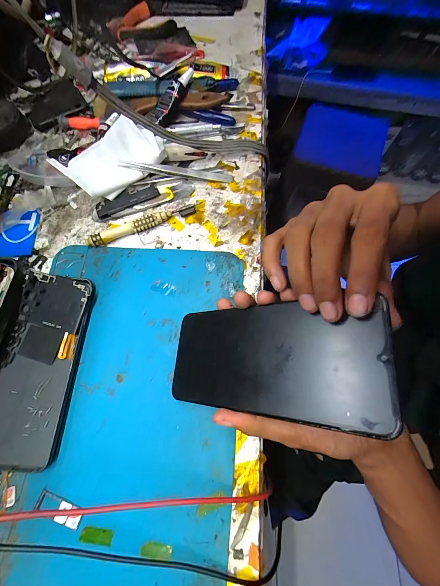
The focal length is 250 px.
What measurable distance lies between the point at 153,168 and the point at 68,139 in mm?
138

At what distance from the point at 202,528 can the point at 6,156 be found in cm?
45.0

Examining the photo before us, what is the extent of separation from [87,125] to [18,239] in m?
0.173

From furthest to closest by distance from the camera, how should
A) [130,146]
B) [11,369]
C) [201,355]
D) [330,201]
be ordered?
[130,146]
[11,369]
[201,355]
[330,201]

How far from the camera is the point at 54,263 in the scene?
264 mm

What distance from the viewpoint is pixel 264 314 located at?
17.7 centimetres

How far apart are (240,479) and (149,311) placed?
0.161 m

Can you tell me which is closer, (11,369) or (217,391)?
(217,391)

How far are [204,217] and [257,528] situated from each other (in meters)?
0.279

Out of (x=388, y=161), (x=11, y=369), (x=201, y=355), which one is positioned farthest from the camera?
(x=388, y=161)

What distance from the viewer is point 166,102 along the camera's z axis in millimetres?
303

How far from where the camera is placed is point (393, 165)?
4.045 feet

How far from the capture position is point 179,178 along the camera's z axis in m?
0.291

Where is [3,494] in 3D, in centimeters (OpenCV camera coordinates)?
(-17.1, 15.9, 19.9)

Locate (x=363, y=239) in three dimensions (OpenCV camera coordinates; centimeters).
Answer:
(7.6, -2.8, 13.3)

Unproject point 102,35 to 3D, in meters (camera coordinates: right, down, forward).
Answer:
(-0.175, -0.385, 0.377)

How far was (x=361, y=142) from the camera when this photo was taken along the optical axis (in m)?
0.981

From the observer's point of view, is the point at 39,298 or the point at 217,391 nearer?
the point at 217,391

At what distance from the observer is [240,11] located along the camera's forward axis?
1.304 ft

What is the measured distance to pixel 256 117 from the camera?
328mm

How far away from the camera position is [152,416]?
0.707 feet

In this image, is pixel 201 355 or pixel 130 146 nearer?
pixel 201 355

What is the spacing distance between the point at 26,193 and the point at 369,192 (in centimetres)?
34.6
